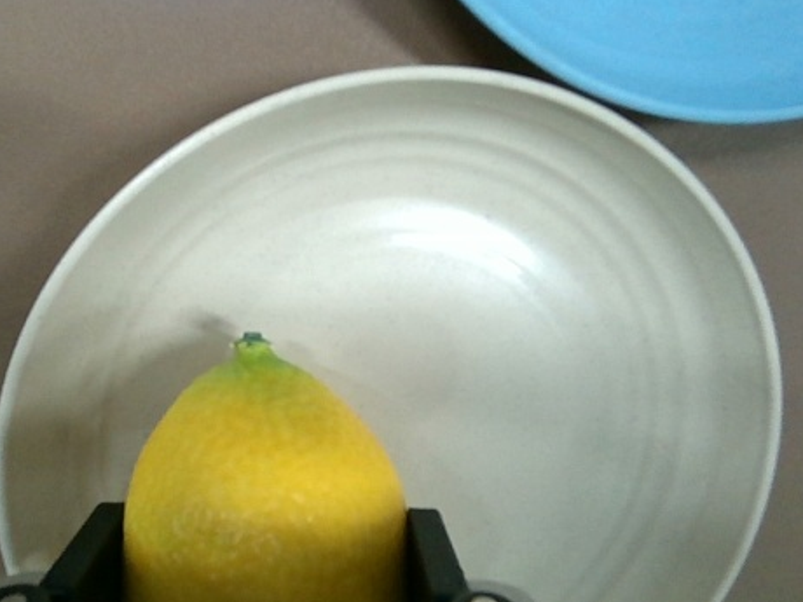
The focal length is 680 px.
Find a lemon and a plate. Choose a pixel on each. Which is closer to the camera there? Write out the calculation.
Lemon: pixel (266, 538), depth: about 12.3 cm
Plate: pixel (515, 328), depth: about 18.5 cm
Compare the depths: 12.3 < 18.5
Closer: lemon
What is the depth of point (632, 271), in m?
0.177
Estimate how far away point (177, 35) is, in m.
0.159
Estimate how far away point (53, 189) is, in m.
0.167
